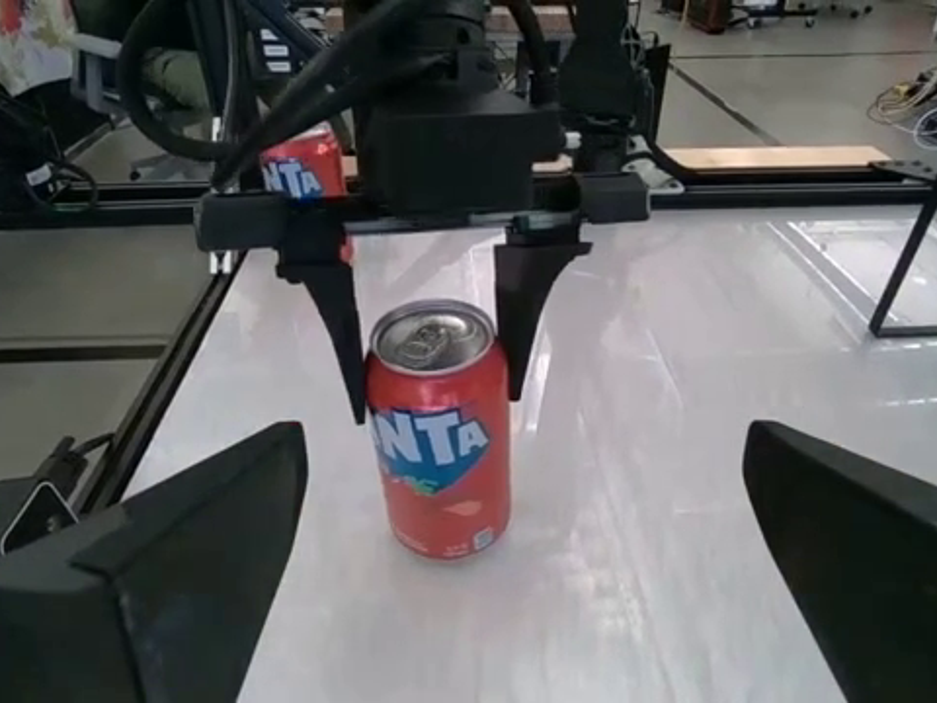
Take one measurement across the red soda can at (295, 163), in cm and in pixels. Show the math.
Real size ≈ 6.0 cm
Opposite edges: (264, 168), (340, 158)
Apparent size = √((340 - 264)² + (168 - 158)²) = 77 px
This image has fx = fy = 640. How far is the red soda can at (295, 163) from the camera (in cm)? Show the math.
Distance = focal length × real size / apparent size = 640 × 6.0 / 77 = 49.9 cm
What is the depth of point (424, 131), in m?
0.187
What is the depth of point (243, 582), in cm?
8.3
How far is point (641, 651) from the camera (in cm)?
28.5
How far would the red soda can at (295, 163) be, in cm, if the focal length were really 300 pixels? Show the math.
Distance = focal length × real size / apparent size = 300 × 6.0 / 77 = 23.4 cm
